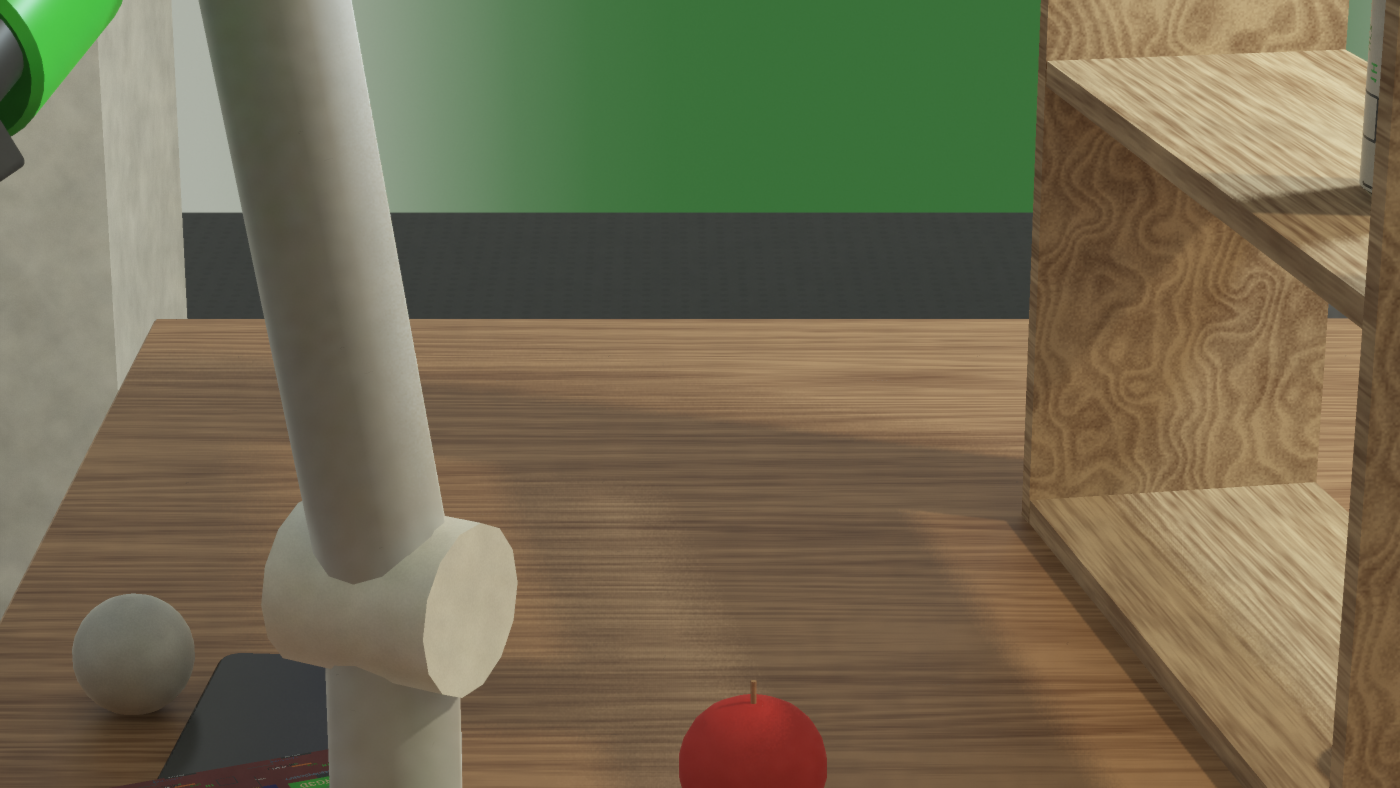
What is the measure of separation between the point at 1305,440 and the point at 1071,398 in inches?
5.48

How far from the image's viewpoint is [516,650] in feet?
5.14

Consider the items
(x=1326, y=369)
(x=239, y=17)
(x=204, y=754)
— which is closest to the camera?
(x=239, y=17)

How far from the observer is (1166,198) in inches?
66.67

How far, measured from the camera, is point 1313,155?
146.7 cm

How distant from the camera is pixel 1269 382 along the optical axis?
1738 millimetres

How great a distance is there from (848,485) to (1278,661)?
0.34 m

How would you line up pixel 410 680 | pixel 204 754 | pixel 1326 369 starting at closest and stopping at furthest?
pixel 410 680, pixel 204 754, pixel 1326 369

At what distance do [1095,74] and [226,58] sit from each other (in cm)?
64.7

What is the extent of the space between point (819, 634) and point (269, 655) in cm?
27.3

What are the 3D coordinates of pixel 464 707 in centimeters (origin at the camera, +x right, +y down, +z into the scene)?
(-11.1, 14.8, 150.2)

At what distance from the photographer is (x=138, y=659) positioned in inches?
57.55

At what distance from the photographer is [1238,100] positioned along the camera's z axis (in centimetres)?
157.2

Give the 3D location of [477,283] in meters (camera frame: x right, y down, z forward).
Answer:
(-0.386, -0.192, 5.519)

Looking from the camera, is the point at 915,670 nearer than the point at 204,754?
No

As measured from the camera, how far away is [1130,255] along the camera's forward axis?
1.70 meters

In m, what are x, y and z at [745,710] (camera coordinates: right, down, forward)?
(0.019, 0.135, 1.357)

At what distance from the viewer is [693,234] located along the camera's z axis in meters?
5.83

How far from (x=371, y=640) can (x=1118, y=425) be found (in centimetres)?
64.0

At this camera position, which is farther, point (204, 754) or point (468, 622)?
point (204, 754)

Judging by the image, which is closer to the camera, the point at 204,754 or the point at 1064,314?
the point at 204,754

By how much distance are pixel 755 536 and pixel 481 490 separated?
0.17m

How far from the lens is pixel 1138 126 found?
4.986 feet
